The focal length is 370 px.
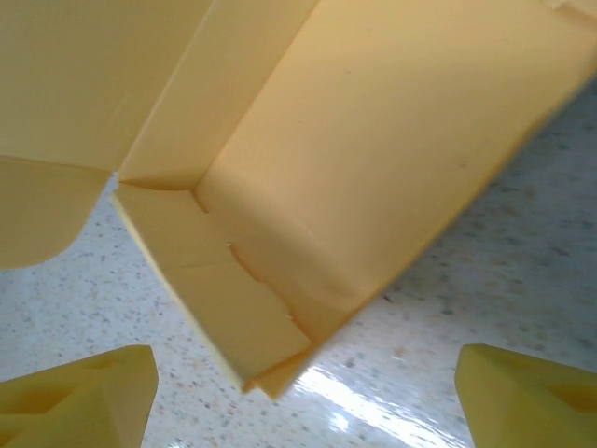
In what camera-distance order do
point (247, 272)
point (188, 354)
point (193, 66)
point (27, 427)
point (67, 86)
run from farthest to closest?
point (188, 354), point (247, 272), point (193, 66), point (67, 86), point (27, 427)

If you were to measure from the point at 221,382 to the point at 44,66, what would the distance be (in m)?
0.144

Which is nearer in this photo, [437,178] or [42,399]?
[42,399]

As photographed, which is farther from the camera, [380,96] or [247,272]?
[247,272]

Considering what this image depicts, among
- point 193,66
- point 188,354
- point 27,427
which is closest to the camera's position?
point 27,427

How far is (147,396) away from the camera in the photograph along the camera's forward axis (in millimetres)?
91

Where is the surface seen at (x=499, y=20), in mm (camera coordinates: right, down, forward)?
(66, -68, 119)

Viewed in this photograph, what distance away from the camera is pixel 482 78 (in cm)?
12.1

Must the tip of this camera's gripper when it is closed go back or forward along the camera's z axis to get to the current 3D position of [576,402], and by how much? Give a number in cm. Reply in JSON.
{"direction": "back", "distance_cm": 2.1}

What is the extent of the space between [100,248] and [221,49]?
6.01 inches

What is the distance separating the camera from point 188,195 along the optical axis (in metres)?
0.180

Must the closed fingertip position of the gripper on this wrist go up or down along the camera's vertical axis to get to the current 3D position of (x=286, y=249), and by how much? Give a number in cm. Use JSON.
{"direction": "up", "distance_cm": 2.5}

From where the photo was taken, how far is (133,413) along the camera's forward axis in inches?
3.31

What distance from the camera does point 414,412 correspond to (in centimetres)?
12.9

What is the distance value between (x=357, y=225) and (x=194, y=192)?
88mm

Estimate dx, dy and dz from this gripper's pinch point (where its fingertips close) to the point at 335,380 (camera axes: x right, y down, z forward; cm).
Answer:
(1.3, 2.6, 5.2)

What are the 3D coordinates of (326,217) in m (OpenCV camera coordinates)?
(0.011, -0.004, 0.148)

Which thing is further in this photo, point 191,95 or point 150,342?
point 150,342

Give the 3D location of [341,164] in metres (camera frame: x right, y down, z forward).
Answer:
(0.017, -0.025, 0.146)

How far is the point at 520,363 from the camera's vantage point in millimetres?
78

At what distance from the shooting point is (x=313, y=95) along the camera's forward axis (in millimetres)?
153

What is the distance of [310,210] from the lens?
5.99 inches

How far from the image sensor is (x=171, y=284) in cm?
13.1

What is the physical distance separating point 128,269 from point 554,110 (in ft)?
0.699

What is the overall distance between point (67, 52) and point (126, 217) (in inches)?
2.43

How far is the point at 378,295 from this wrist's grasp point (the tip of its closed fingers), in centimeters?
5.3
